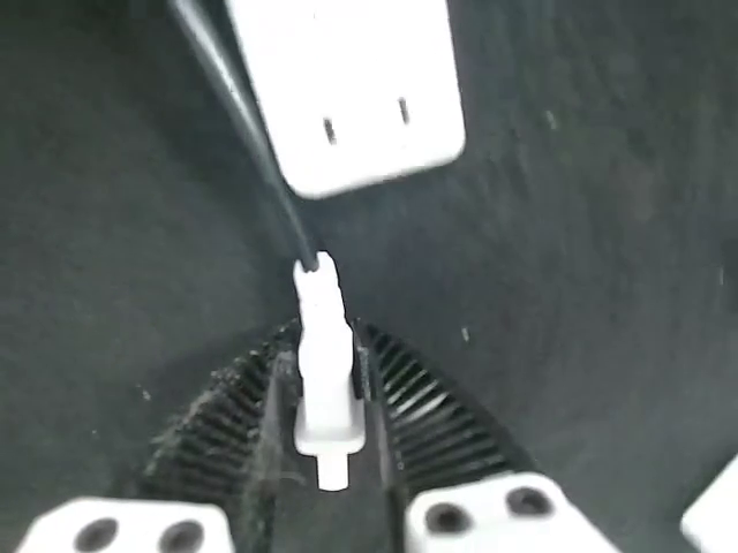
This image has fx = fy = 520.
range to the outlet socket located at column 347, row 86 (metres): 0.077
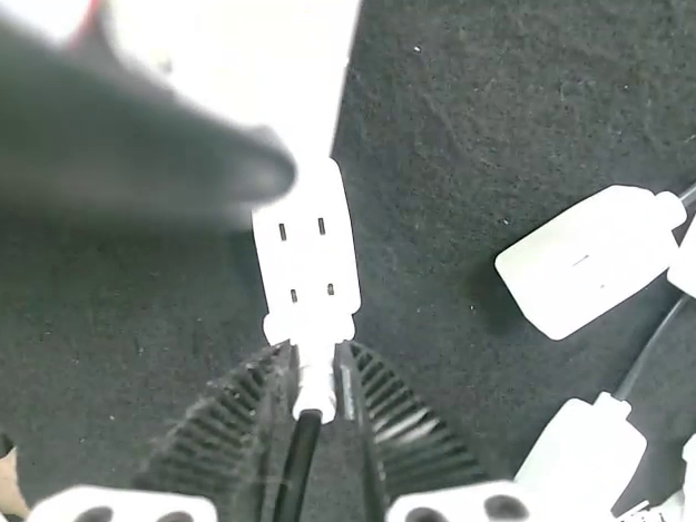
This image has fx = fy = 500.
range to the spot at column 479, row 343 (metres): 0.194
